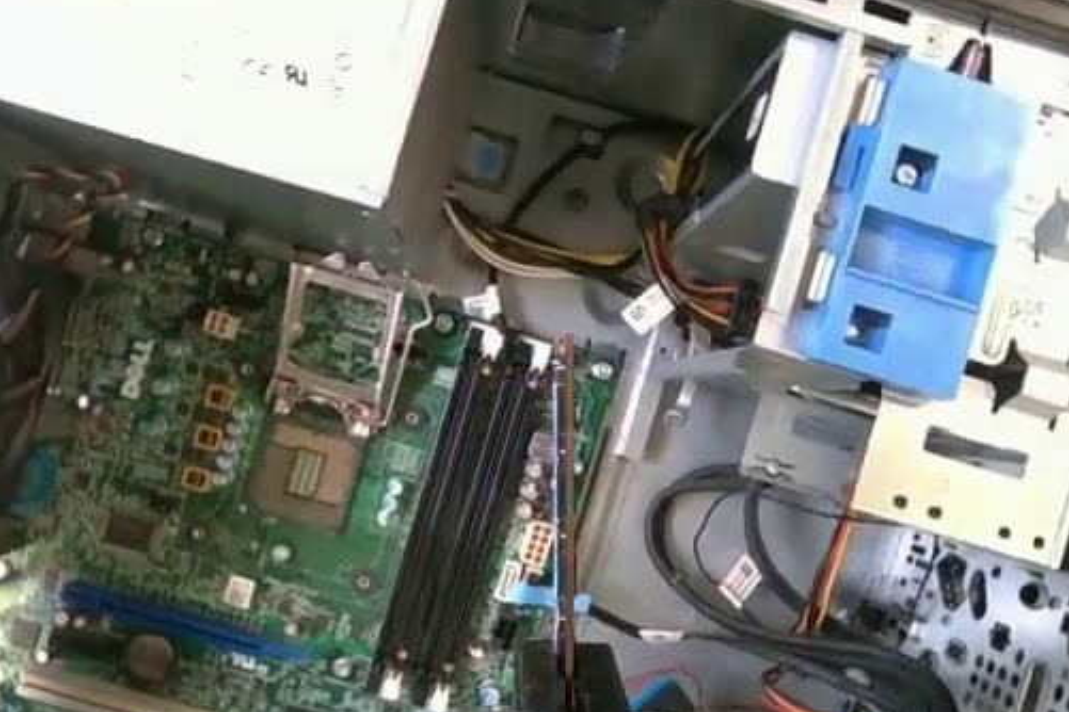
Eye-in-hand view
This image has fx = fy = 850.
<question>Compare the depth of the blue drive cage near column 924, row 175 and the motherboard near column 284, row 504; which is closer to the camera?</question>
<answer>blue drive cage</answer>
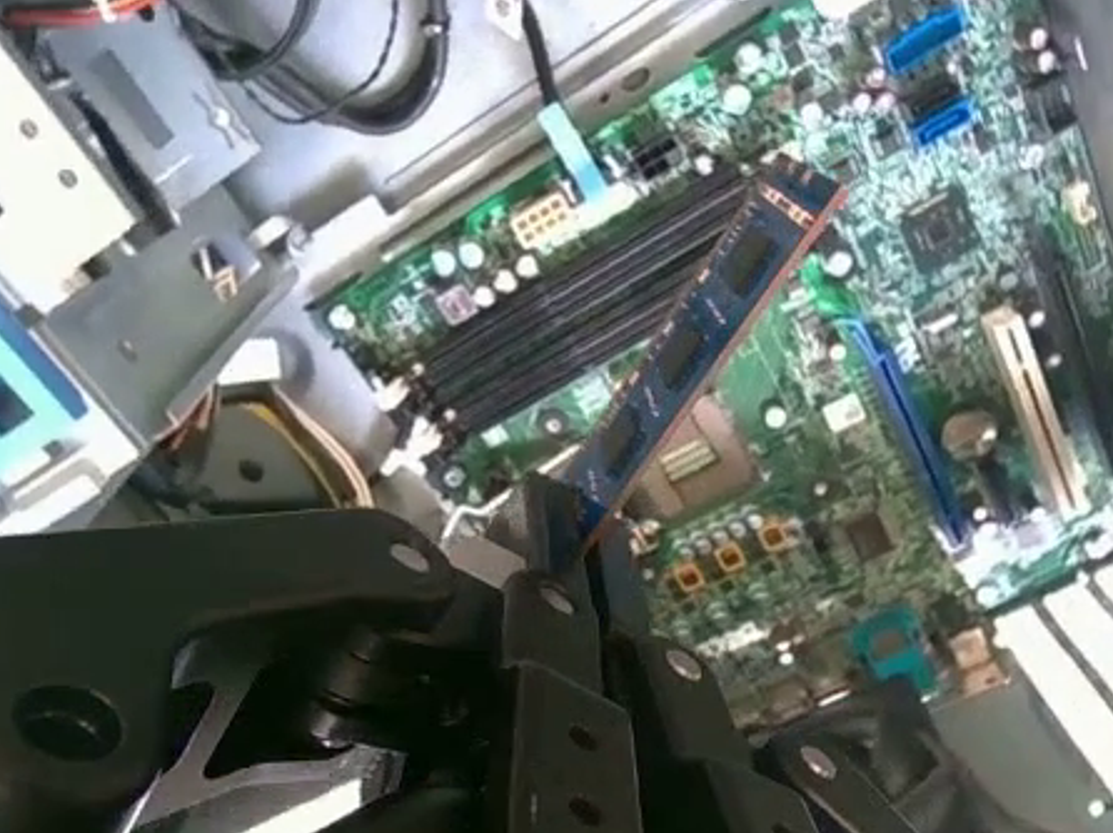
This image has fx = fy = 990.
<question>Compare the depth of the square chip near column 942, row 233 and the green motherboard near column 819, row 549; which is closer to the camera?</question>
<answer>square chip</answer>
